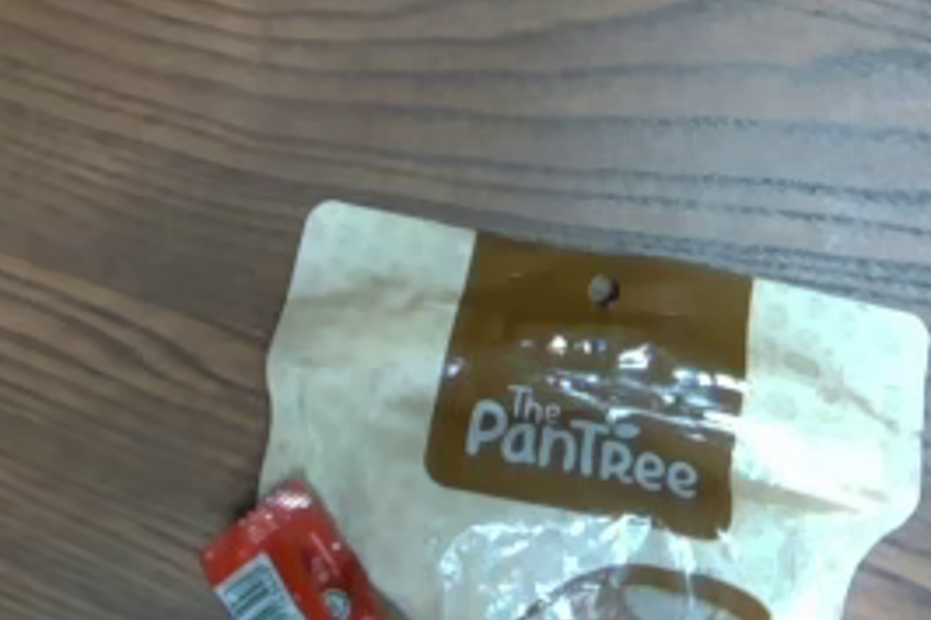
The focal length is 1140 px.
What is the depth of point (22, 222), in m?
0.313
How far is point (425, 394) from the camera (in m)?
0.286
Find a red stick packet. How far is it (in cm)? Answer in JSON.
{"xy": [285, 576], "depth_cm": 27.8}
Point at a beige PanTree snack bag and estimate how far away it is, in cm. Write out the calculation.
Location: (596, 436)
Opposite edges: (264, 467), (854, 569)
Size in the image = sqrt((854 - 264)**2 + (569 - 467)**2) = 599 px
Actual size ~ 14.6 cm
Depth = focal length * actual size / size in the image = 1140 * 14.6 / 599 = 27.8 cm
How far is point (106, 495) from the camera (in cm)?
30.3
